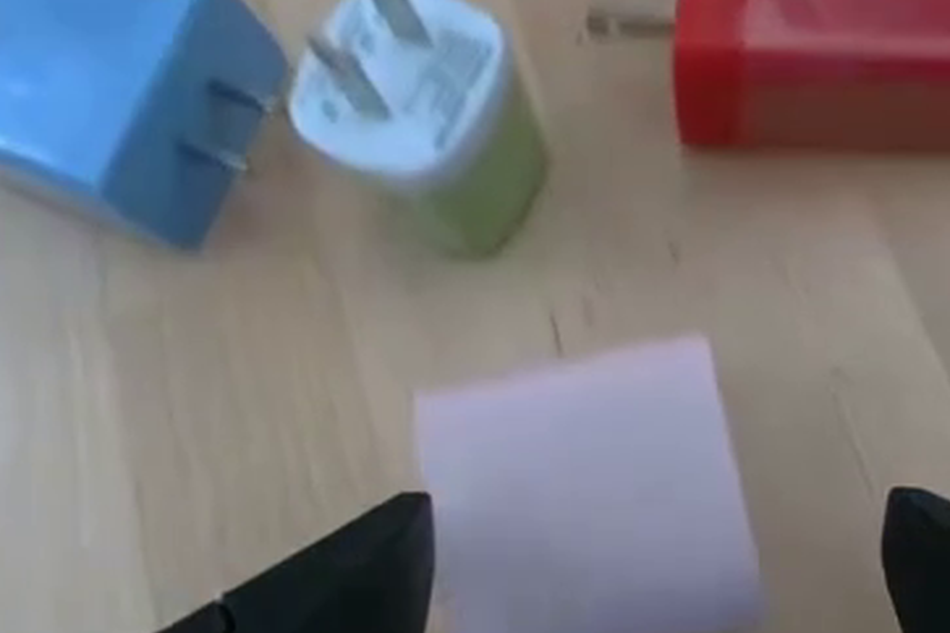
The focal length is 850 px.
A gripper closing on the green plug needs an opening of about 30 millimeters.
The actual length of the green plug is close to 43 millimeters.
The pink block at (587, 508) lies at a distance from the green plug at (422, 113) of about 61 millimeters.
